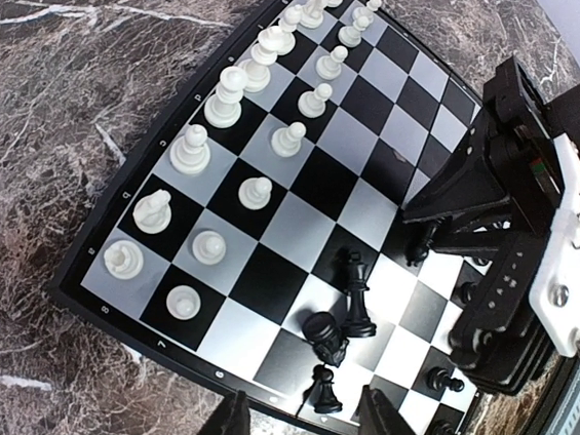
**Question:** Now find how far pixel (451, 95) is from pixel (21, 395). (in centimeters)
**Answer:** 34.7

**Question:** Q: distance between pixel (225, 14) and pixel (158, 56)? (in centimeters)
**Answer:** 5.6

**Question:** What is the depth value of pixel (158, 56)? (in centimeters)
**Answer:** 18.8

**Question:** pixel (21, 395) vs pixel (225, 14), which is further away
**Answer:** pixel (225, 14)

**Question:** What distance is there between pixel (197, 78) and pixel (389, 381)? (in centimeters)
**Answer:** 20.5

